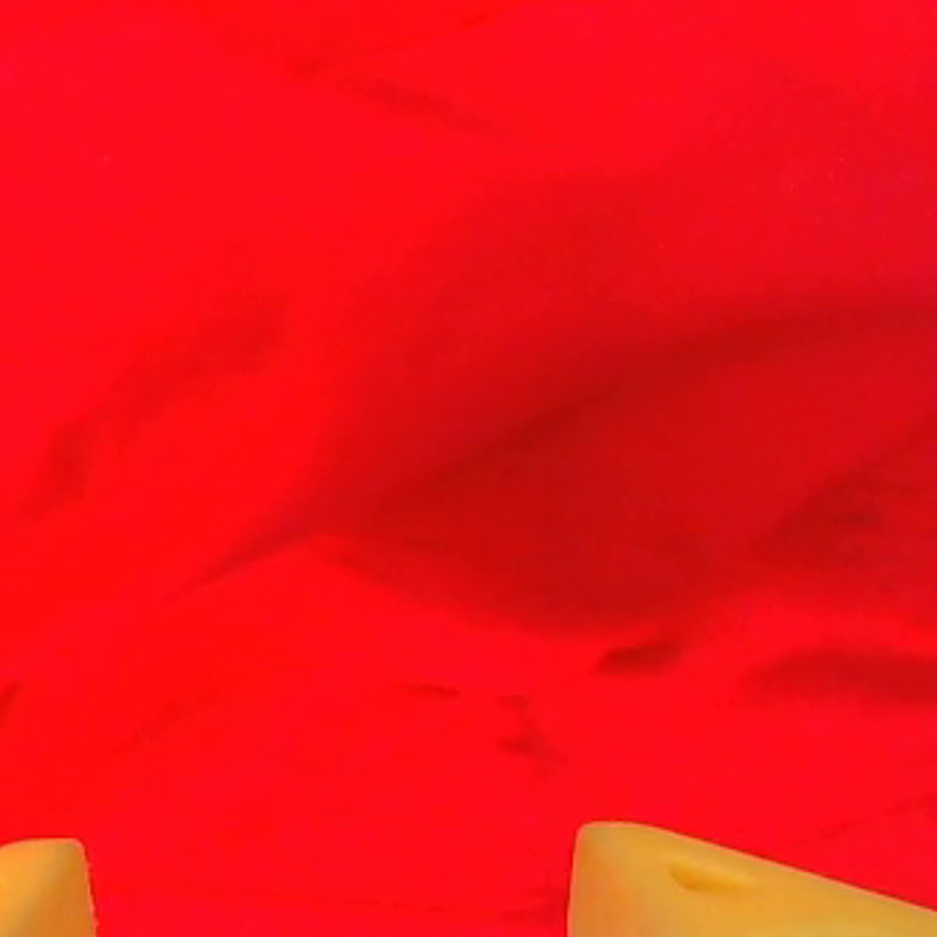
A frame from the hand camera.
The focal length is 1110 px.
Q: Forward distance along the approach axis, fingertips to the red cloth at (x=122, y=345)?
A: Approximately 0.088 m.
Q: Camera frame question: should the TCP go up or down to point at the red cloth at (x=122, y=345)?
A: It has to go up to point at the red cloth at (x=122, y=345).
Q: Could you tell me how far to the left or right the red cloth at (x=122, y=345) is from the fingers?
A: Close to 0.030 m left.
